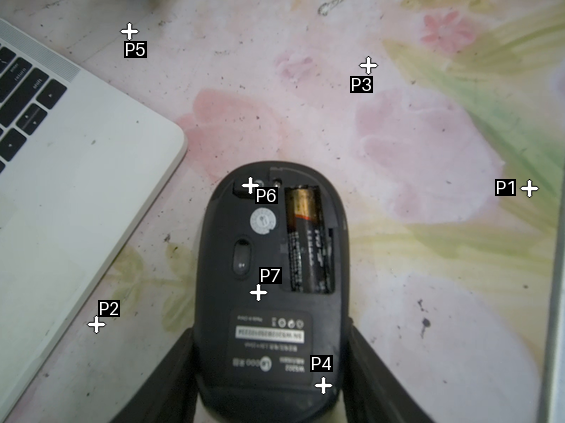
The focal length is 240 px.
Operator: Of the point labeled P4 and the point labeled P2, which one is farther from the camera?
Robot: the point labeled P2
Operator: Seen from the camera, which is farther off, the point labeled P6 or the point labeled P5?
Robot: the point labeled P5
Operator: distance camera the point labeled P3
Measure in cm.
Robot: 14.0 cm
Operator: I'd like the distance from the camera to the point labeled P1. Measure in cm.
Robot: 12.0 cm
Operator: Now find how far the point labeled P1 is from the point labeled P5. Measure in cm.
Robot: 25.4 cm
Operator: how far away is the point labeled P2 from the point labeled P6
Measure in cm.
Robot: 10.7 cm
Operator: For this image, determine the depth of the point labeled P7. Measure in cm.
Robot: 8.5 cm
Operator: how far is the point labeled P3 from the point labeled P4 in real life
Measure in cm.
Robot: 15.0 cm
